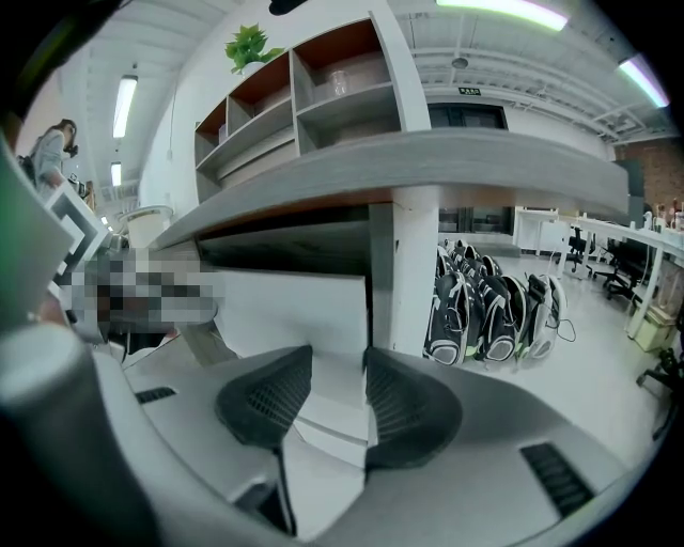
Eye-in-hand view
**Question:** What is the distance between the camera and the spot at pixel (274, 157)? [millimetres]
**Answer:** 506 mm.

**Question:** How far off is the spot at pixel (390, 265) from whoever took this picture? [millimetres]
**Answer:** 90 mm.

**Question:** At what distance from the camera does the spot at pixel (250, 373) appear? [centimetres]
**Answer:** 6.1 cm.

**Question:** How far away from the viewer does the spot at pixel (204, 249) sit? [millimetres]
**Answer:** 153 mm.

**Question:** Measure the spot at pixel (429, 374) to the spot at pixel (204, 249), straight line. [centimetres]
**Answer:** 23.1 cm.

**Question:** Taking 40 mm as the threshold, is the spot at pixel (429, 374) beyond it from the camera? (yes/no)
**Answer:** Yes.

